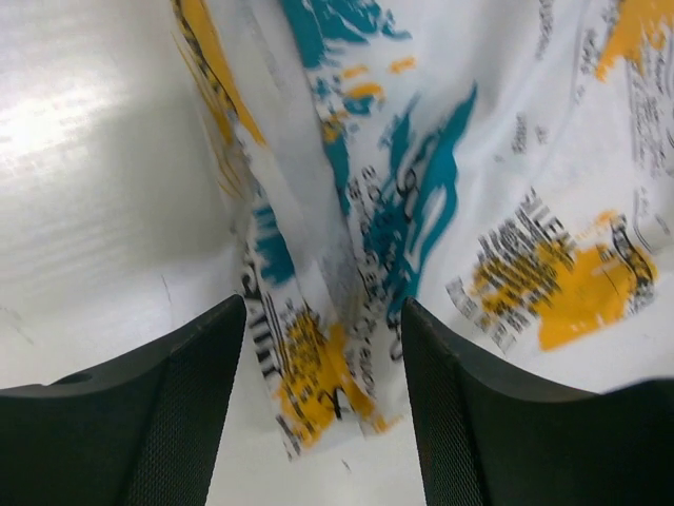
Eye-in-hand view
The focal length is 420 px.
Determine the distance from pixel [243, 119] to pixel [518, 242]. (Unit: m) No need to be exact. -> About 0.14 metres.
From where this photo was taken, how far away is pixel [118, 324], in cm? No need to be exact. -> About 16 centimetres from the camera.
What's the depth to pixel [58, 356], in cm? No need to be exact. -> It's about 16 centimetres away.
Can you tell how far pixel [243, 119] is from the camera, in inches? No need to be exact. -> The camera is 6 inches from pixel [243, 119].
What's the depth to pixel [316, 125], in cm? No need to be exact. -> Estimated at 15 centimetres.
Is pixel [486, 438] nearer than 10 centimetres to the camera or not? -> Yes.
